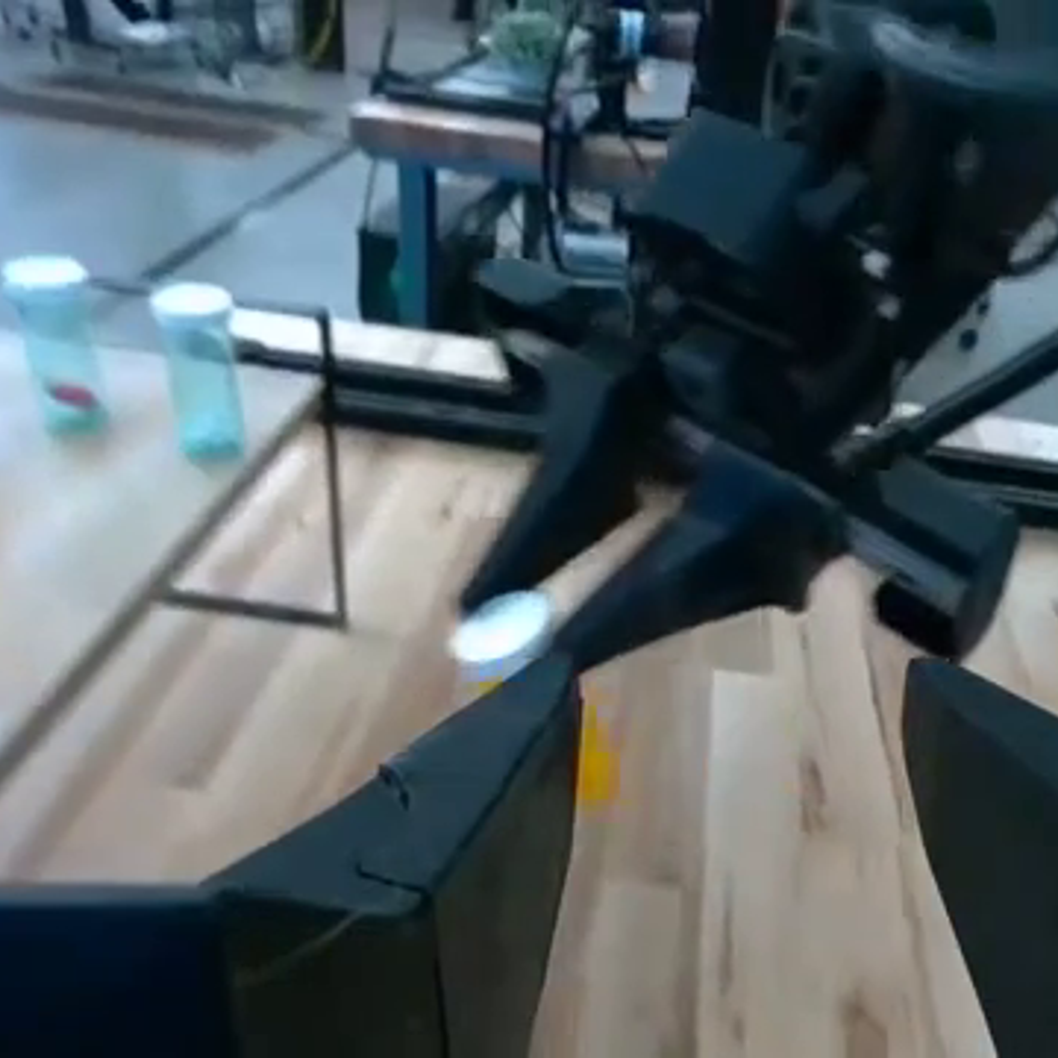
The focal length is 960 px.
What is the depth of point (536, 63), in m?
1.873
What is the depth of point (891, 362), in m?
0.269
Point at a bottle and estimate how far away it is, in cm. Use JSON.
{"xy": [42, 280], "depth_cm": 34.7}
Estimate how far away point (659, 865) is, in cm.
41.2
